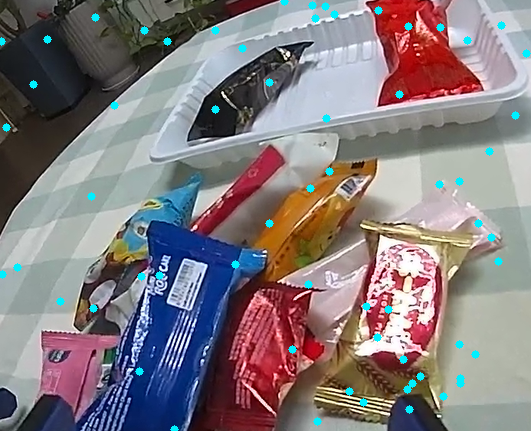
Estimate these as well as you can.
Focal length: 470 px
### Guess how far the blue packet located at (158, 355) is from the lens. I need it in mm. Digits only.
172

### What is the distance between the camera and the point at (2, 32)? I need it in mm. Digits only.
2218

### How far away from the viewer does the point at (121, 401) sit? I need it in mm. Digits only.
163

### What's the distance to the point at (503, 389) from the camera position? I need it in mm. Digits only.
156

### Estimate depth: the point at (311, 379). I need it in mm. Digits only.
194

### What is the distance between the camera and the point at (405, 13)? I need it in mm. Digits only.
312

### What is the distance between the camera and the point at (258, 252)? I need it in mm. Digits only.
221

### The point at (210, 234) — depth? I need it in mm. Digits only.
235

